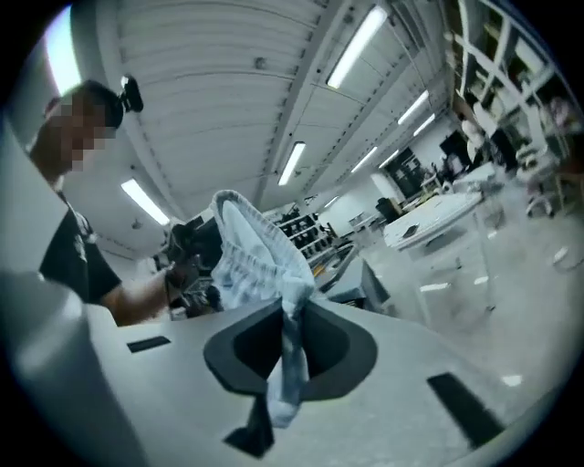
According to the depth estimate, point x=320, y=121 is 2.28 m from the camera.
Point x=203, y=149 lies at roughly 1.63 m from the camera.
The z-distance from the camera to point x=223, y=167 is 2.18 m.
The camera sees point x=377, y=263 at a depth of 2.57 m.
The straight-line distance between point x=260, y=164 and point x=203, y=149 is 1.22 m.
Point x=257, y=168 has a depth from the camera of 2.75 m.
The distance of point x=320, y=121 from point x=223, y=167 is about 2.06 m.
